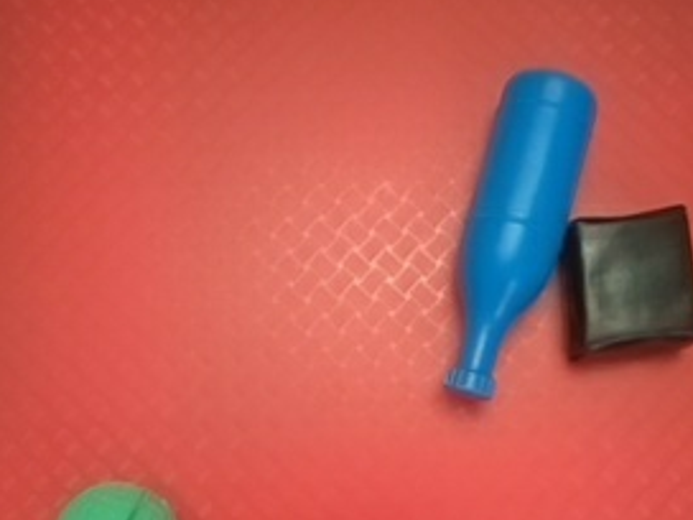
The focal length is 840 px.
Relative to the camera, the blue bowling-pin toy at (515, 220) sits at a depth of 28.0 centimetres.
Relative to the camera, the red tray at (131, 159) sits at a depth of 31.7 centimetres.
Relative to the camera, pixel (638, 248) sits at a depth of 28.3 centimetres.
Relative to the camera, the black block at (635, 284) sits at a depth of 28.0 centimetres.
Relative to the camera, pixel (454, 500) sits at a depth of 28.1 centimetres.
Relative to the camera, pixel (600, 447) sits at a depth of 28.2 centimetres.
